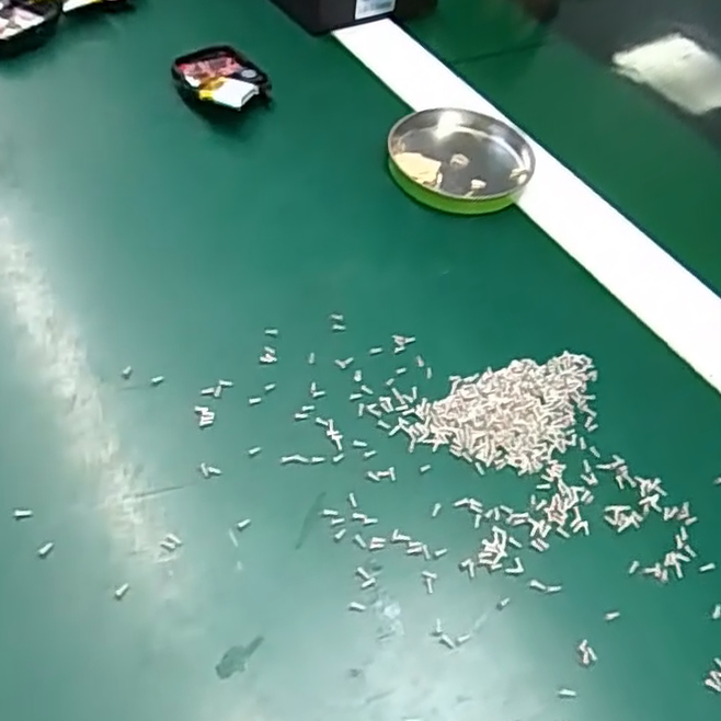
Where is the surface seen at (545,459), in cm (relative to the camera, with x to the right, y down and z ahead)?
(6.3, 3.4, 25.7)

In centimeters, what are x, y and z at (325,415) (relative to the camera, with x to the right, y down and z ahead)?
(-1.2, 1.9, 25.9)

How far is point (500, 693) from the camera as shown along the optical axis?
20.8cm

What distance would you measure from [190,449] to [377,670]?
0.091m

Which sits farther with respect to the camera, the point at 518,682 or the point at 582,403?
the point at 582,403

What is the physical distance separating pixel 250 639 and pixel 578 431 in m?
0.131

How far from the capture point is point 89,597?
215 millimetres

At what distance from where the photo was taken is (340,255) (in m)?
0.312

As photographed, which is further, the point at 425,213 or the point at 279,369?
the point at 425,213

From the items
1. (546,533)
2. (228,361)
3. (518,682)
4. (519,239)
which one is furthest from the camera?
(519,239)

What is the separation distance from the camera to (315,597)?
220mm

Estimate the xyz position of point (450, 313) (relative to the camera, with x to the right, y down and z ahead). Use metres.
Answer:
(0.035, -0.018, 0.295)

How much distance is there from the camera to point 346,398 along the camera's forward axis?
0.867 ft

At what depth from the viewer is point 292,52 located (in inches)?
15.49

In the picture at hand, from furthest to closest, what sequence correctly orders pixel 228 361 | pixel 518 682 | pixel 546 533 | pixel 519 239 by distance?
pixel 519 239, pixel 228 361, pixel 546 533, pixel 518 682

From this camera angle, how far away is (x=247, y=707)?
0.201 meters

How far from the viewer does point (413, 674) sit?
21.0cm

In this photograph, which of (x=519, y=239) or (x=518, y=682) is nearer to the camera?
(x=518, y=682)

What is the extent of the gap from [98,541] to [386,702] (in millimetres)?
95

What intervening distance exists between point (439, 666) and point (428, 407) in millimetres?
87

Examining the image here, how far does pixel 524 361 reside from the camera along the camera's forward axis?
280 millimetres

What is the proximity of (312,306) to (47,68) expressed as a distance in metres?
0.204

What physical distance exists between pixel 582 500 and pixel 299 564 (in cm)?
9.4
